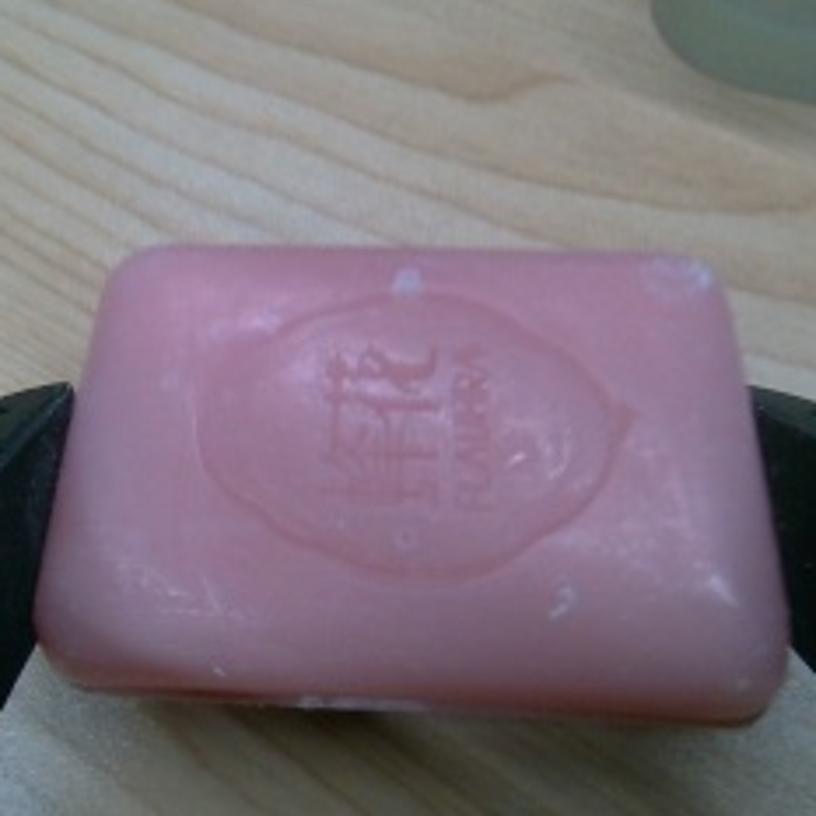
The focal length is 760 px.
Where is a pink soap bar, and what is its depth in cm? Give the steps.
Location: (408, 485)
Edge pixels: (64, 471), (761, 491)
Apparent span = √((761 - 64)² + (491 - 471)²) = 697 px
Actual span ≈ 7.0 cm
Distance from the camera = focal length · actual span / apparent span = 760 · 7.0 / 697 = 7.6 cm
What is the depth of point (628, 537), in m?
0.070
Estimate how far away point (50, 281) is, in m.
0.125
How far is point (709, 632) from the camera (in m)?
0.068
